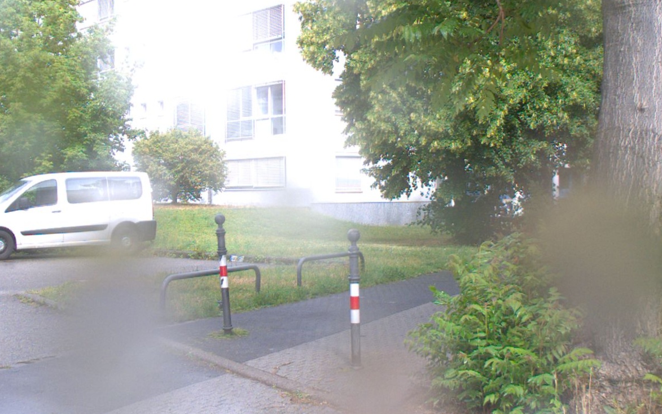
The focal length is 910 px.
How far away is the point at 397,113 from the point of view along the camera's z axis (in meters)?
21.3

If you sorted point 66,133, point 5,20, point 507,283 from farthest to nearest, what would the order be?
point 66,133 → point 5,20 → point 507,283

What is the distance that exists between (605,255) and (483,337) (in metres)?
0.86

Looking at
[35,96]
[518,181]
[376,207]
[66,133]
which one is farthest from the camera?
[376,207]

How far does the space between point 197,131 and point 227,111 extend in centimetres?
371

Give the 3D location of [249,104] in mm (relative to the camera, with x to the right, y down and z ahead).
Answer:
(-3631, -4357, 40346)

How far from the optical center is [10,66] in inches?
1093

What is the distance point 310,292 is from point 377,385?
5.52 m

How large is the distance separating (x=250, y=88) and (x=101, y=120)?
42.1 ft

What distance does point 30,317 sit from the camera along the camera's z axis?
33.5 ft

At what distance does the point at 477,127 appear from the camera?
20.6m

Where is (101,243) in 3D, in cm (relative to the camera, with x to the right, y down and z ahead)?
(-540, 81, 2126)

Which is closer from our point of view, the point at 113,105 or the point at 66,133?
the point at 113,105

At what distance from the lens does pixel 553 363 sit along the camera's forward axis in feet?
17.2

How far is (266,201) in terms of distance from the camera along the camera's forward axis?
39.6m

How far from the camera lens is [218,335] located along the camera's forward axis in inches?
339

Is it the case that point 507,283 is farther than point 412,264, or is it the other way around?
point 412,264

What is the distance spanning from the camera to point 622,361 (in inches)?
209

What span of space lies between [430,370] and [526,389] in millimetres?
1690

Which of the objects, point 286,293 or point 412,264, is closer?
point 286,293

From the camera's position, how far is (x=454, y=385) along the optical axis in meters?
5.51

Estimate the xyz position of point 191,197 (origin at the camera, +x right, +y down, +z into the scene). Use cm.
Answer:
(-602, -37, 3915)

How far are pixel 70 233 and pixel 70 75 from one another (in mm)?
8285
